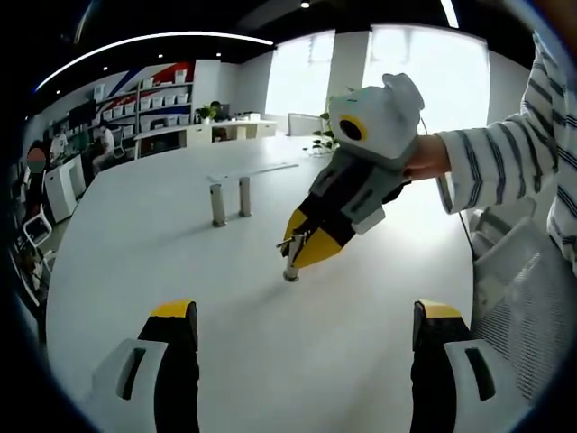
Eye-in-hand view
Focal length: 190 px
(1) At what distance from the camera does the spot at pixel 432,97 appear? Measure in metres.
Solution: 1.566 m
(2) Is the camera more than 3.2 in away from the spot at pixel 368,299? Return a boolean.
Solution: True
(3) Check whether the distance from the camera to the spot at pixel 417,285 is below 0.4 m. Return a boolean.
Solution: True
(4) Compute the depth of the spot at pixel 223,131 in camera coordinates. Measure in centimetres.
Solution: 350.7 cm
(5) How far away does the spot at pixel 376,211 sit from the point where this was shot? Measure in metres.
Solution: 0.157 m
